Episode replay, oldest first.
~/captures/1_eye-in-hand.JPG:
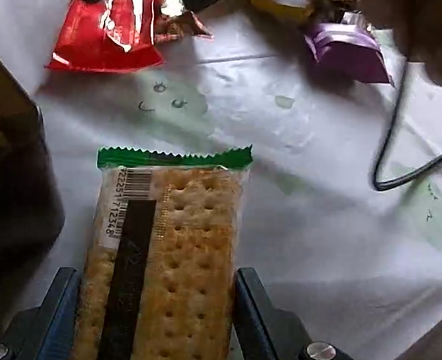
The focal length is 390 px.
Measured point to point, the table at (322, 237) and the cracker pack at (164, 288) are 8 centimetres apart.
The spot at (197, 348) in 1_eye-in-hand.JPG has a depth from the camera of 10 centimetres.
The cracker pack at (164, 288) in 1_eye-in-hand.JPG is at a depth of 11 centimetres.
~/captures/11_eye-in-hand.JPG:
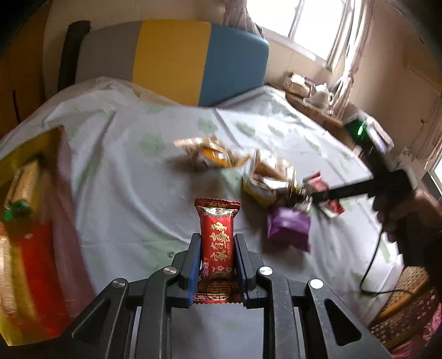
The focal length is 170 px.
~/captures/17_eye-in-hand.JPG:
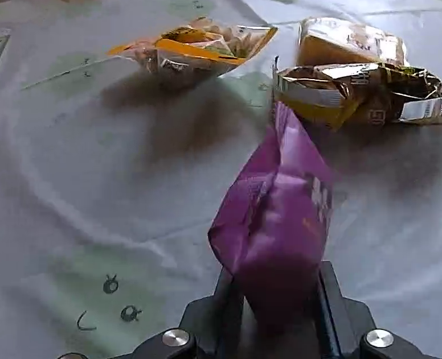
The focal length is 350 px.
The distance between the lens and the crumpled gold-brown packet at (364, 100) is 16 centimetres.
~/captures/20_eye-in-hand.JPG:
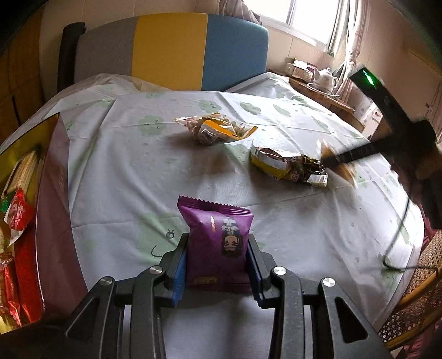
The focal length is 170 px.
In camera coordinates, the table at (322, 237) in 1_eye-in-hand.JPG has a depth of 17 centimetres.
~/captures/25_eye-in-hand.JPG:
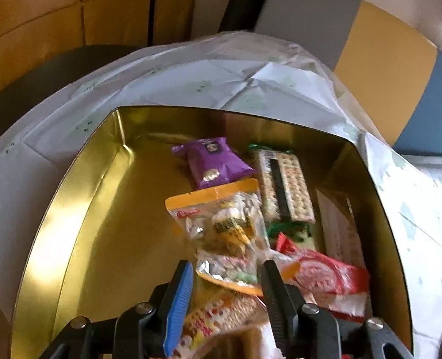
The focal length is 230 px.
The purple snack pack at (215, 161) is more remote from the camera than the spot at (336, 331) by 14 centimetres.
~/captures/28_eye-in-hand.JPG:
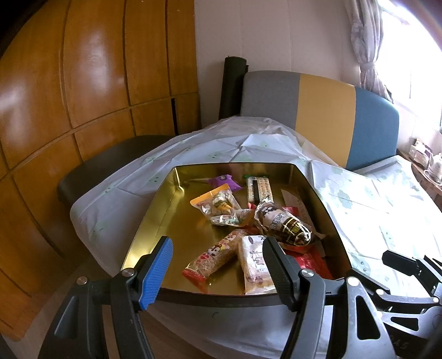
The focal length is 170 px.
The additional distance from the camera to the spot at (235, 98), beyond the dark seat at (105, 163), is 47 centimetres.
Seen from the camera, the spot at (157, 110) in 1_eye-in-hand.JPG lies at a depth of 19 centimetres.
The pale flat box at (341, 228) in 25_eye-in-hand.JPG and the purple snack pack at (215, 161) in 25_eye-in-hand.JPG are 13 centimetres apart.
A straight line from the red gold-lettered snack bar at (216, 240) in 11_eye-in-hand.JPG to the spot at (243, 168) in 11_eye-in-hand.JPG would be 18 centimetres long.
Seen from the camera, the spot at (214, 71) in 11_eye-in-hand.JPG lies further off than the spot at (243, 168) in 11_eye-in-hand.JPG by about 48 centimetres.
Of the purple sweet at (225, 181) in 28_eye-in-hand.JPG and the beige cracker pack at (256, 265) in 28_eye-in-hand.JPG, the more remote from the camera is the purple sweet.
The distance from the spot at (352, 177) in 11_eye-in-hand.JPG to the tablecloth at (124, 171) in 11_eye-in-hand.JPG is 54 centimetres.
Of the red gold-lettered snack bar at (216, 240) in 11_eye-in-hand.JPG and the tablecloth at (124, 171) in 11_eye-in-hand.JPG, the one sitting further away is the tablecloth.
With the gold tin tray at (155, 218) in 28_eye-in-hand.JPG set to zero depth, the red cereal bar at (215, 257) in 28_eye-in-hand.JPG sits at -7 centimetres.
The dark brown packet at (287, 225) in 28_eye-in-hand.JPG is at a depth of 21 centimetres.
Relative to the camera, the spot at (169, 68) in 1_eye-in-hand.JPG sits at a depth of 21 centimetres.
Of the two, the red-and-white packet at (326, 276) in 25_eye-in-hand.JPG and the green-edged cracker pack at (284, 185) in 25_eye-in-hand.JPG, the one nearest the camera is the red-and-white packet.
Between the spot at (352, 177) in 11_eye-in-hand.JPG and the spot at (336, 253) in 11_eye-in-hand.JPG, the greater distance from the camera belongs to the spot at (352, 177) in 11_eye-in-hand.JPG.
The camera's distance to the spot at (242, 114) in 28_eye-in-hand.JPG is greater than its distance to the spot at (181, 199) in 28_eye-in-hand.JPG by 70 centimetres.
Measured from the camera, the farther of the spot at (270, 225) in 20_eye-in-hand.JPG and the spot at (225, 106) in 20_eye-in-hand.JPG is the spot at (225, 106) in 20_eye-in-hand.JPG.
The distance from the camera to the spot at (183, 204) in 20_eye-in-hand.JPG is 11 centimetres.
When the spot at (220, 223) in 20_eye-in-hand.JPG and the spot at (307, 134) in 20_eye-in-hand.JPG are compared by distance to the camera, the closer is the spot at (220, 223) in 20_eye-in-hand.JPG.
